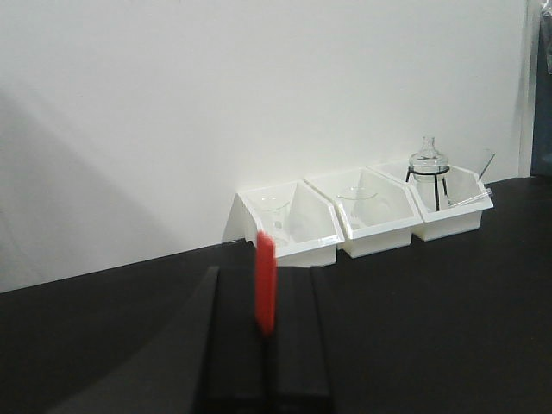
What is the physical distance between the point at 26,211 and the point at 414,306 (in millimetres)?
730

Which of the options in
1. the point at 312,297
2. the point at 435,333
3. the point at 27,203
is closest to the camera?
the point at 312,297

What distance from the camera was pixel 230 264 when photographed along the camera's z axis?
0.858 metres

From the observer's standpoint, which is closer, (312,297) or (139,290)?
(312,297)

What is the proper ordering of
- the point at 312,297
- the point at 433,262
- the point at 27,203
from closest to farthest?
1. the point at 312,297
2. the point at 433,262
3. the point at 27,203

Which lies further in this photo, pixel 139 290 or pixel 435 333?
pixel 139 290

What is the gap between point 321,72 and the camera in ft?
3.025

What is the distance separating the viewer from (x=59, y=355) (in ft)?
2.132

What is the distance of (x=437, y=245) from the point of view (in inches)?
32.85

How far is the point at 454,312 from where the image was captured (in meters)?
0.635

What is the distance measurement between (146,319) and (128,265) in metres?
0.225

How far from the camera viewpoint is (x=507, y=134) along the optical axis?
1.104 m

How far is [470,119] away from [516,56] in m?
0.184

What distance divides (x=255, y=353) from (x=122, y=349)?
2.092 ft

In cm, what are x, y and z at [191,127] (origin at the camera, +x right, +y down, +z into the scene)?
(-15.5, -12.5, 87.8)

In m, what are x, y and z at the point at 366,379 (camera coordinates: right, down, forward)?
(0.017, 0.034, 0.075)

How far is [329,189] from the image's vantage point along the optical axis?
3.241 feet

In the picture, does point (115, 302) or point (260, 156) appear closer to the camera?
point (115, 302)

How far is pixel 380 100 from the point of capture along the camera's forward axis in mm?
979

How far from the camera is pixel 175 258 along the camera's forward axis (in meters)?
0.917

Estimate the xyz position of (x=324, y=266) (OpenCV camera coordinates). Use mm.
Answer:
(111, 148, 808)

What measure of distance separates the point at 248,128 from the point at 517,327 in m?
0.593

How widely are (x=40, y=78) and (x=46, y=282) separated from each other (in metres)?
0.409
